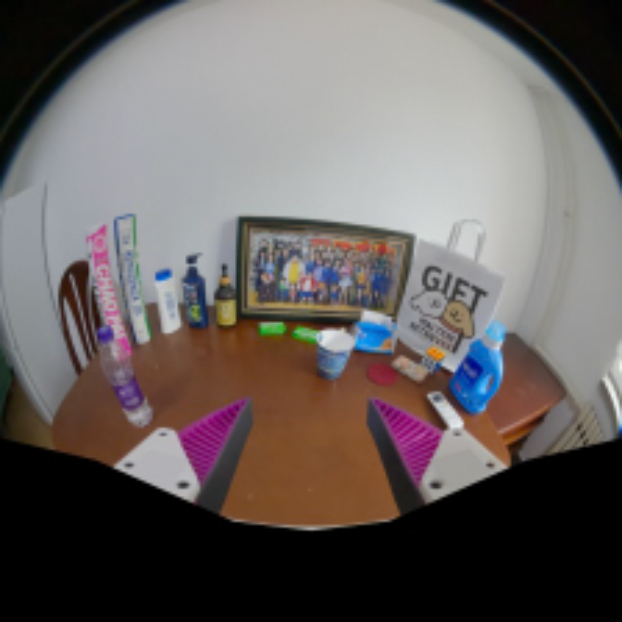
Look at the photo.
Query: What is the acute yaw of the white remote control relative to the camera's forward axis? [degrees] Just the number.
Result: 17
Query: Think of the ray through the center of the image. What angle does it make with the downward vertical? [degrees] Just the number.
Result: 62
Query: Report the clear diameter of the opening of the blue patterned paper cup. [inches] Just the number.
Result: 3.4
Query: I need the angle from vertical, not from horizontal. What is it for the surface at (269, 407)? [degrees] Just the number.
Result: 90
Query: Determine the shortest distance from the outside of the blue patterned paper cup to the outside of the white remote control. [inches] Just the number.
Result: 9.1
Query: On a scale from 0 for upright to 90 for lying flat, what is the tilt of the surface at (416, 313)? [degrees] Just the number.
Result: 2
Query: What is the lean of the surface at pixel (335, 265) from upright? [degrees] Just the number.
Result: 12
